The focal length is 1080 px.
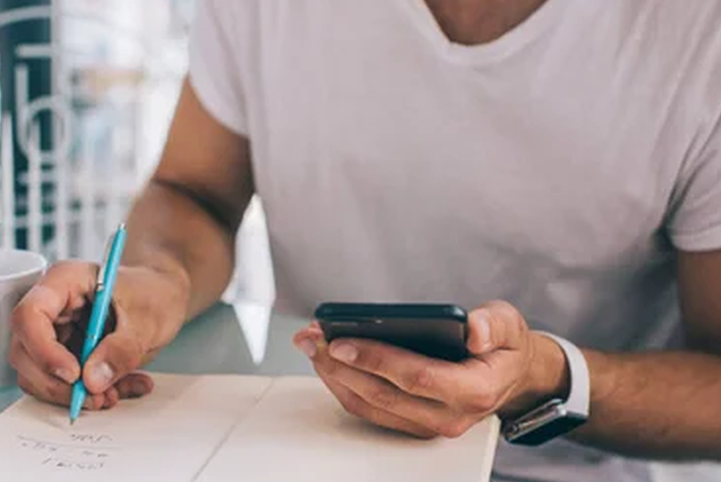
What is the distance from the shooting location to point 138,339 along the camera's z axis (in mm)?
897

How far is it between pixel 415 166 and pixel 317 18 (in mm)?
212

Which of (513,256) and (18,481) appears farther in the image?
(513,256)

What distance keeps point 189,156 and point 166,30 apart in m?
2.05

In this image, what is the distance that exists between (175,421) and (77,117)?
2.37 metres

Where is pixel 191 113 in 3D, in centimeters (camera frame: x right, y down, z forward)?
(-21, -16, 134)

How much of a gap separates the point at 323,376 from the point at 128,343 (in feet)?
0.56

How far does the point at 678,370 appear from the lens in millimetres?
1062

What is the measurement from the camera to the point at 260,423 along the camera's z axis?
2.65 ft

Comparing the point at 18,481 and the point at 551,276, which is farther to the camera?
the point at 551,276

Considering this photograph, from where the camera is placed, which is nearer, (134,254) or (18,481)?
(18,481)

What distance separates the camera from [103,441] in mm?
765

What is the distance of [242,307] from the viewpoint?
1191 mm

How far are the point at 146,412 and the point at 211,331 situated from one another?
27cm

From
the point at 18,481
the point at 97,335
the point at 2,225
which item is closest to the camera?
the point at 18,481

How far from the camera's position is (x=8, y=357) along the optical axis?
2.83ft

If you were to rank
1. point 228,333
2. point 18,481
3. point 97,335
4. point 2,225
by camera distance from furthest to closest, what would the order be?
point 2,225
point 228,333
point 97,335
point 18,481

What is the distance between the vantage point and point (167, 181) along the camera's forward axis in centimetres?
132

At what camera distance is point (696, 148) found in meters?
1.12

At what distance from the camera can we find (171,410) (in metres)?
0.83

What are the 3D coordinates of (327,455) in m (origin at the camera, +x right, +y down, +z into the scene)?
(-0.02, 0.15, 0.76)

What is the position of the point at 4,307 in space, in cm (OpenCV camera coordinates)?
(-29, 5, 87)

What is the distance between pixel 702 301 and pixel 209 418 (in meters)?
0.57
